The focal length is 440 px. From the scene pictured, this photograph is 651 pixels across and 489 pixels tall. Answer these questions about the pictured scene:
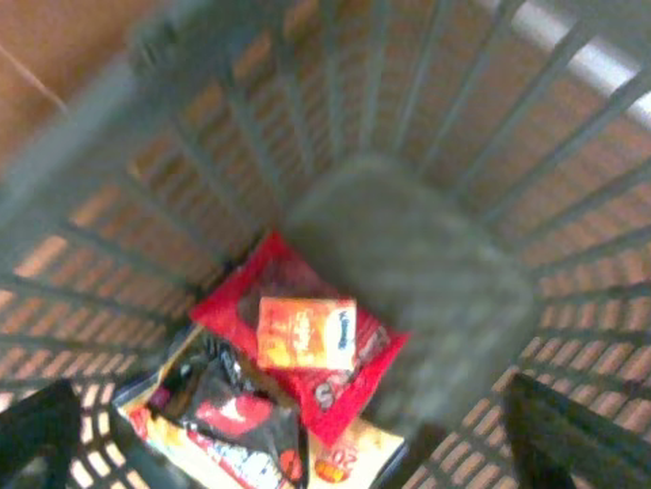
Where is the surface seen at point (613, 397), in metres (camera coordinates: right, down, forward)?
(0.155, 0.083, 0.247)

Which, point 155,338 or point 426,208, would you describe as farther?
point 426,208

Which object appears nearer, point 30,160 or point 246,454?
point 30,160

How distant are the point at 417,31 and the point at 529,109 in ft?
0.263

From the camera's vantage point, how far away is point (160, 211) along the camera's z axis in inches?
9.95

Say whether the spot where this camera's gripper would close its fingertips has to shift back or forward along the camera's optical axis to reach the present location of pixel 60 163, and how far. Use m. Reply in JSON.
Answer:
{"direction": "forward", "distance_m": 0.078}

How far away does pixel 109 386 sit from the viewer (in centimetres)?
36.2

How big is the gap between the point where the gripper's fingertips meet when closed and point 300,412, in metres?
0.260

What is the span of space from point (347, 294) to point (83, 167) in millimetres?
262

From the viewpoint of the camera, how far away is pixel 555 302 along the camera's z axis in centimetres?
36.5

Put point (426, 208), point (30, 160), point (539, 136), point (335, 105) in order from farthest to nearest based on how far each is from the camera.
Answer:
1. point (426, 208)
2. point (335, 105)
3. point (539, 136)
4. point (30, 160)

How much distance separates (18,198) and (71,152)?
0.095 ft

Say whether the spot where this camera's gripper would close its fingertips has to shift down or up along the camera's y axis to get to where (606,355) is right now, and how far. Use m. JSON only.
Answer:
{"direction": "down", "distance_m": 0.034}

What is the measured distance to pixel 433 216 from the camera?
1.335 feet

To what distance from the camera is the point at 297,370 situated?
0.343 meters

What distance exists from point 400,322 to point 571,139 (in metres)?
0.203

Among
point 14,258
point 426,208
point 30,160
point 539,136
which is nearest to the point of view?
point 30,160

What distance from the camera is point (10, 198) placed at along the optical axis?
0.558ft

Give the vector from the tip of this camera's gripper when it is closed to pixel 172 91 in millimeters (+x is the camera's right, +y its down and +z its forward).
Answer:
(-61, -102, 98)

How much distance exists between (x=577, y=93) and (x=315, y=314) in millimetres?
214

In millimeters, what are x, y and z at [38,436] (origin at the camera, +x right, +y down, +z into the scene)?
(-52, 35, 76)

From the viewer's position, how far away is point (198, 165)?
0.249 meters

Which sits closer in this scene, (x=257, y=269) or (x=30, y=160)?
(x=30, y=160)

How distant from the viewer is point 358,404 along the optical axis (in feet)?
1.127

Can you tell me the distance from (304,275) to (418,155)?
14.0 cm

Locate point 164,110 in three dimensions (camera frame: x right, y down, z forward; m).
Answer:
(-0.074, -0.061, 0.198)

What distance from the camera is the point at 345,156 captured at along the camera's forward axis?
407mm
